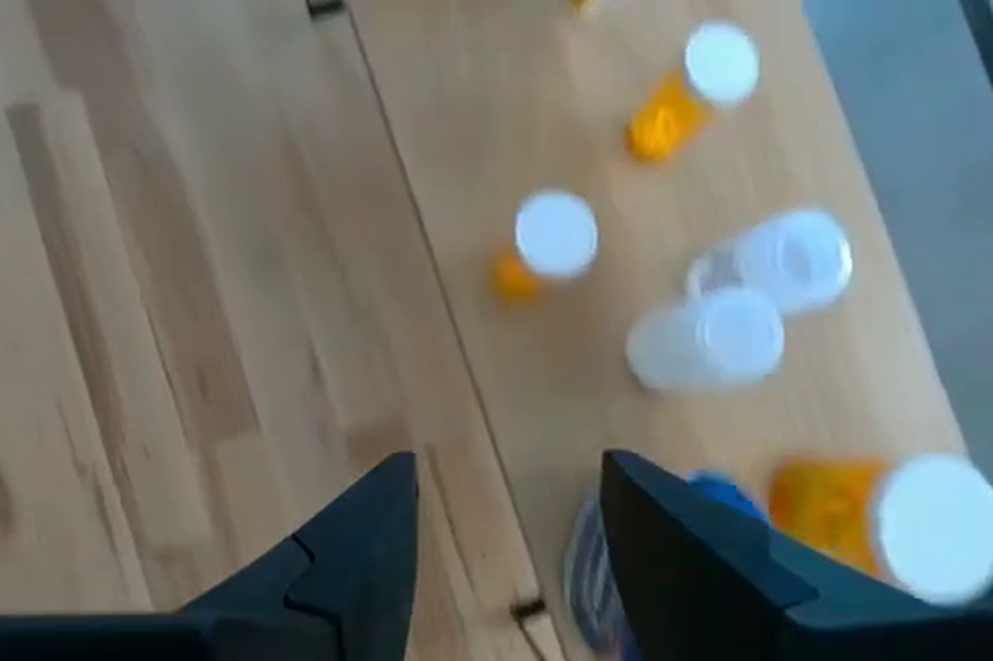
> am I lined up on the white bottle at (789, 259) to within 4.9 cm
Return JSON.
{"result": false}
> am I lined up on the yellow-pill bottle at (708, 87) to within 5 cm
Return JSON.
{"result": false}
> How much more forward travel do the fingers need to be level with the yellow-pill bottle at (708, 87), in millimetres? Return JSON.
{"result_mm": 140}
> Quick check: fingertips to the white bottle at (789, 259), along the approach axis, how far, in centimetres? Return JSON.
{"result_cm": 12.9}
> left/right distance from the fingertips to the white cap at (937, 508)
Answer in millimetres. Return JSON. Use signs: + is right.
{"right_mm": 140}
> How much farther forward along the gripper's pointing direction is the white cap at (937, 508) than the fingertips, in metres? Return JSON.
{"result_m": 0.081}
